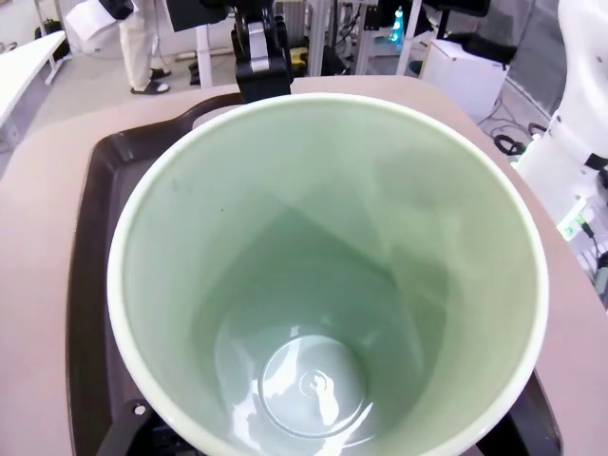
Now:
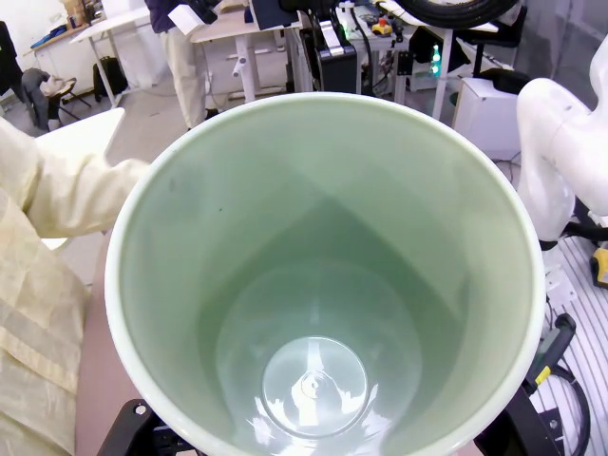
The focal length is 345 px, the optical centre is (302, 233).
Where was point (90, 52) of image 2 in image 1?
[34, 14]
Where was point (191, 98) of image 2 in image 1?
[136, 54]
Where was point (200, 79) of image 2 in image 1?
[148, 35]
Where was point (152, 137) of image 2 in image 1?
[92, 99]
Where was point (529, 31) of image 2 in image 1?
[492, 7]
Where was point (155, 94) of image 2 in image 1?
[98, 58]
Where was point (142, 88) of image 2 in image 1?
[84, 53]
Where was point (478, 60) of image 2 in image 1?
[442, 27]
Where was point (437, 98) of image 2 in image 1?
[401, 60]
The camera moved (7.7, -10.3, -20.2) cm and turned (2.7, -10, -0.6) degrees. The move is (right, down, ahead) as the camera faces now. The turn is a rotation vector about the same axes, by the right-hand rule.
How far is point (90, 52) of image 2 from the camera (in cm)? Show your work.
Match in image 1: (34, 14)
Lens distortion: too large to triangulate
Depth ≈ 275.5 cm
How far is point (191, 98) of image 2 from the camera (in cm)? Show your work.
Match in image 1: (136, 54)
Lens distortion: too large to triangulate
Depth ≈ 214.0 cm
